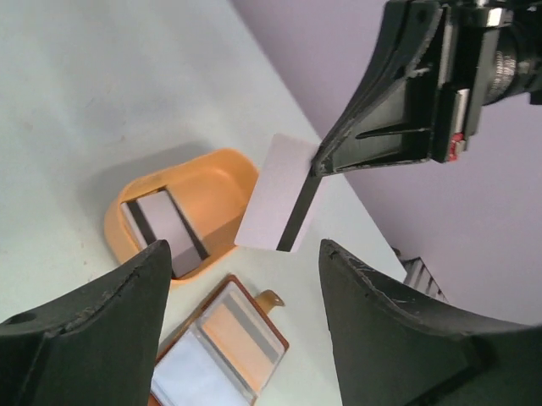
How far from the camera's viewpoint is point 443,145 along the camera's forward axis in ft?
0.774

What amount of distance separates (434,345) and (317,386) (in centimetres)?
39.5

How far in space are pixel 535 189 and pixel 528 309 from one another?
22.2 cm

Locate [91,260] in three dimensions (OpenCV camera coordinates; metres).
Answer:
(-0.142, 0.046, 0.278)

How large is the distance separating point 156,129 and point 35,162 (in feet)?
0.417

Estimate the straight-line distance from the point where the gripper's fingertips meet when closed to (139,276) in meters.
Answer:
0.052

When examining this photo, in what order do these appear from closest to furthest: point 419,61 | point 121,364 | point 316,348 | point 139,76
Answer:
point 121,364 → point 419,61 → point 139,76 → point 316,348

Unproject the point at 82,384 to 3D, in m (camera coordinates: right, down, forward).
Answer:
(-0.038, 0.036, 0.070)

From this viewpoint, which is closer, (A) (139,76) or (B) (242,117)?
(A) (139,76)

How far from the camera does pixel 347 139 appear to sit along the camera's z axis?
23.9 centimetres

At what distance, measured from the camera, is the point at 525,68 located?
221 millimetres

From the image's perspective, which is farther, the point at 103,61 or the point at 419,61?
the point at 103,61

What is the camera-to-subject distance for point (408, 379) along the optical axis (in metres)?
0.071

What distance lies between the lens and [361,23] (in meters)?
0.618

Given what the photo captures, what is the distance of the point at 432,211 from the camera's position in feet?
2.217

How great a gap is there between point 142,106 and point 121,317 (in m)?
0.324

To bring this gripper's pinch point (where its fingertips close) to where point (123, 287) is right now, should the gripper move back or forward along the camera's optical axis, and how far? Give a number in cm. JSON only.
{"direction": "back", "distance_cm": 5.6}

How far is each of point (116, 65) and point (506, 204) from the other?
611 mm

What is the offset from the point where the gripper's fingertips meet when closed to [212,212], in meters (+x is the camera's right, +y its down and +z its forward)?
(-0.052, -0.008, 0.233)

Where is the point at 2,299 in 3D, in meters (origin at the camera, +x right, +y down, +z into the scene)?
(-0.178, 0.064, 0.228)

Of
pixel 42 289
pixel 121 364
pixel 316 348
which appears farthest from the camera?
pixel 316 348

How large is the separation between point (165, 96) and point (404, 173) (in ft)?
1.499

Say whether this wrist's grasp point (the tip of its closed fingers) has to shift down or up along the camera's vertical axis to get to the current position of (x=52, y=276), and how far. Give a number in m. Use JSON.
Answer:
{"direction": "down", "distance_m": 0.035}

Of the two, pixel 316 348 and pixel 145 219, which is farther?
pixel 316 348

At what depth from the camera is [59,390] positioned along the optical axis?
2.43 inches

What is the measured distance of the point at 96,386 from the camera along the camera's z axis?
0.076 metres

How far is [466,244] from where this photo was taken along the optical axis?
666mm
